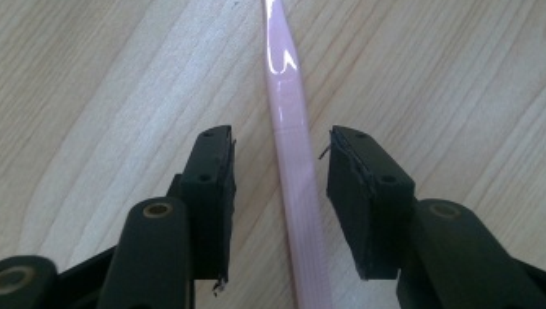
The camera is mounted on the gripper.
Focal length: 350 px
the pink toothbrush at (x=294, y=153) depth estimate: 13.4cm
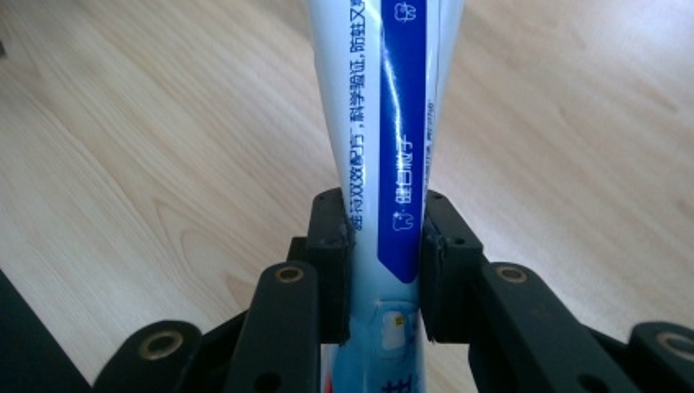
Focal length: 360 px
the tube at (x=392, y=130) depth estimate: 7.6cm
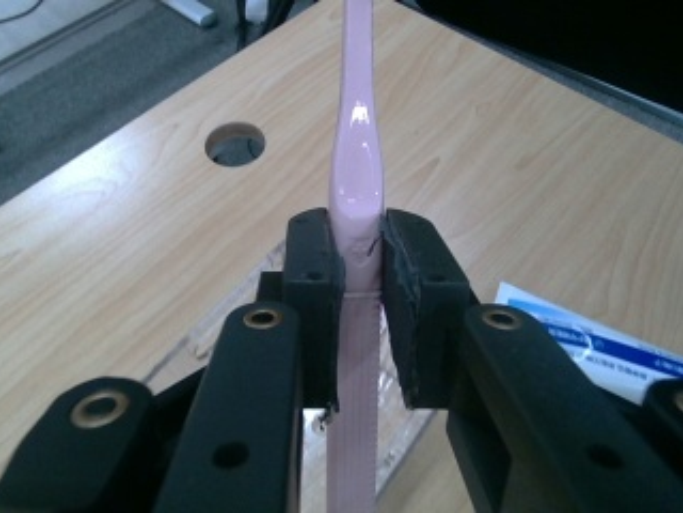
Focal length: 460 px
the point at (x=26, y=351) depth estimate: 27.9cm
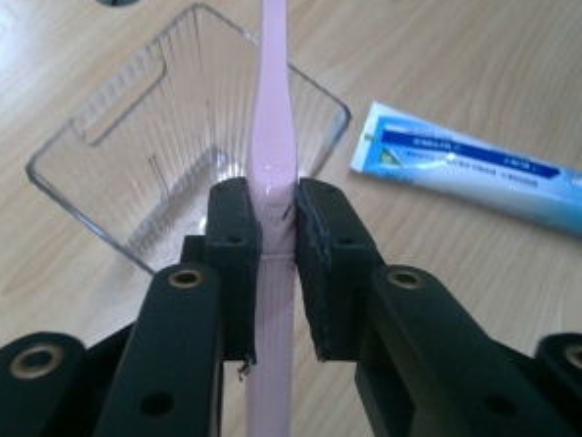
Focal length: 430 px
the point at (x=375, y=377) depth estimate: 8.1cm
